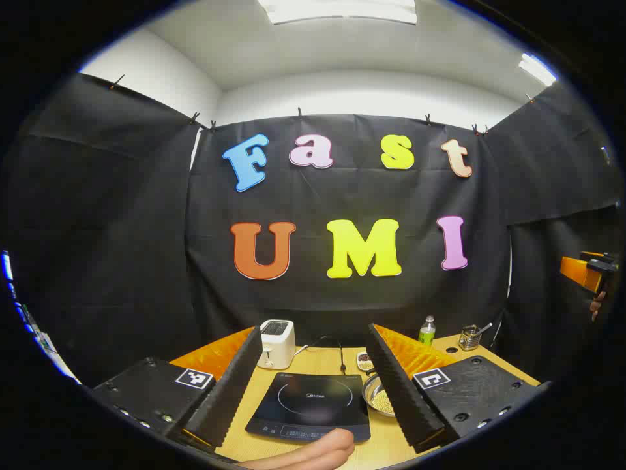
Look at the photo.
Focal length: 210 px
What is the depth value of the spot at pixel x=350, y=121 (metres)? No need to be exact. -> 1.01
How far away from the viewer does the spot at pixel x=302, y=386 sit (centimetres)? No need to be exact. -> 44
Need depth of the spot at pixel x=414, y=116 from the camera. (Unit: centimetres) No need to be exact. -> 107
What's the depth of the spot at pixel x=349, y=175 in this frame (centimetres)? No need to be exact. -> 97
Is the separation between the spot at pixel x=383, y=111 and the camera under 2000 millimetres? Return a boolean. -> true
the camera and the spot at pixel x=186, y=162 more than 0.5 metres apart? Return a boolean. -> true
